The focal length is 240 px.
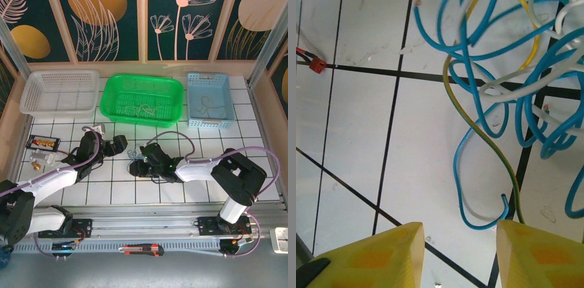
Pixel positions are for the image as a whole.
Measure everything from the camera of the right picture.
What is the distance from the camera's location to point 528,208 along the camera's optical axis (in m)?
0.10

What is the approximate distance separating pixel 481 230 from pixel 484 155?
37 mm

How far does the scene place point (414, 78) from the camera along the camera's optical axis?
15.3 centimetres

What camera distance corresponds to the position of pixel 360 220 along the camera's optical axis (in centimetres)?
19.7

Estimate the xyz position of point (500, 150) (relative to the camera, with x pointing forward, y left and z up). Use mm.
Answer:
(112, -29, -3)

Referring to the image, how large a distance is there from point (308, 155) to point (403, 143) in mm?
162

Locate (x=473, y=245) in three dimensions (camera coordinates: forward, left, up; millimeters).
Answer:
(122, -17, -53)

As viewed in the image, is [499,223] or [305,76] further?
[305,76]

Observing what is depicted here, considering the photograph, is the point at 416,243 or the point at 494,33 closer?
the point at 416,243

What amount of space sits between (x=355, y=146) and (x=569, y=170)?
0.16 meters

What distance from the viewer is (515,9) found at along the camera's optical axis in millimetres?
107

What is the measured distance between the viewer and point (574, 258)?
0.06m

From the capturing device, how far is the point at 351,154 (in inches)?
8.14

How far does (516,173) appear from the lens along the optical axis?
0.11 meters

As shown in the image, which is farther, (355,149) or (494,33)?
(355,149)

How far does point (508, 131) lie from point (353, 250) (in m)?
0.08

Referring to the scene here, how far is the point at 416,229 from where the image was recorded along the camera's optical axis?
81 millimetres
